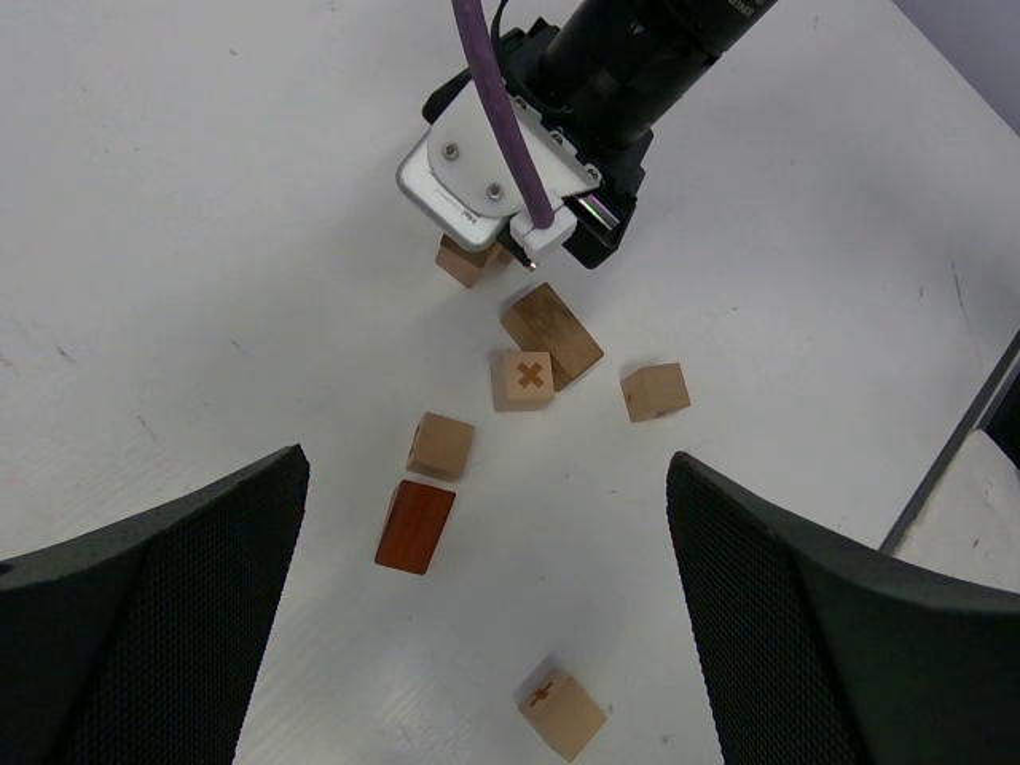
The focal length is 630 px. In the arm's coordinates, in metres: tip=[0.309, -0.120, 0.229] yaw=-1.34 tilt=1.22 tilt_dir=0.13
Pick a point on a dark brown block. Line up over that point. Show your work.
Dark brown block: pixel (419, 509)
Spot straight below the gripper: (399, 535)
Gap right in the image ~ 0.009 m
Gap up in the image ~ 0.013 m
Image right, in the arm's axes = (cos(yaw), sin(yaw)) = (cos(-1.34), sin(-1.34)) = (0.229, -0.973)
Image up, in the arm's axes = (-sin(yaw), cos(yaw)) = (0.973, 0.229)
Move = gap right * image right + gap up * image up = 0.009 * (0.229, -0.973) + 0.013 * (0.973, 0.229) = (0.015, -0.006) m
Goal = tip + move = (0.309, -0.120) + (0.015, -0.006) = (0.324, -0.126) m
Length of the move = sqrt(0.015**2 + (-0.006)**2) = 0.016 m
Lined up before the move (within 0.02 m)? 0.016 < 0.02, so yes
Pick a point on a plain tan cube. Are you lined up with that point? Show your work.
Plain tan cube: pixel (561, 713)
Spot straight below the gripper: (399, 535)
Gap right in the image ~ 0.089 m
Gap up in the image ~ -0.089 m
Image right, in the arm's axes = (cos(yaw), sin(yaw)) = (cos(-1.34), sin(-1.34)) = (0.229, -0.973)
Image up, in the arm's axes = (-sin(yaw), cos(yaw)) = (0.973, 0.229)
Move = gap right * image right + gap up * image up = 0.089 * (0.229, -0.973) + (-0.089) * (0.973, 0.229) = (-0.066, -0.107) m
Goal = tip + move = (0.309, -0.120) + (-0.066, -0.107) = (0.243, -0.227) m
Length of the move = sqrt((-0.066)**2 + (-0.107)**2) = 0.126 m
Lined up (within 0.02 m)? 0.126 >= 0.02, so no
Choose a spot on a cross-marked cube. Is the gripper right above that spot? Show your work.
Cross-marked cube: pixel (521, 375)
Spot straight below the gripper: (399, 535)
Gap right in the image ~ 0.064 m
Gap up in the image ~ 0.094 m
Image right, in the arm's axes = (cos(yaw), sin(yaw)) = (cos(-1.34), sin(-1.34)) = (0.229, -0.973)
Image up, in the arm's axes = (-sin(yaw), cos(yaw)) = (0.973, 0.229)
Move = gap right * image right + gap up * image up = 0.064 * (0.229, -0.973) + 0.094 * (0.973, 0.229) = (0.106, -0.041) m
Goal = tip + move = (0.309, -0.120) + (0.106, -0.041) = (0.415, -0.161) m
Length of the move = sqrt(0.106**2 + (-0.041)**2) = 0.114 m
Lined up (within 0.02 m)? 0.114 >= 0.02, so no
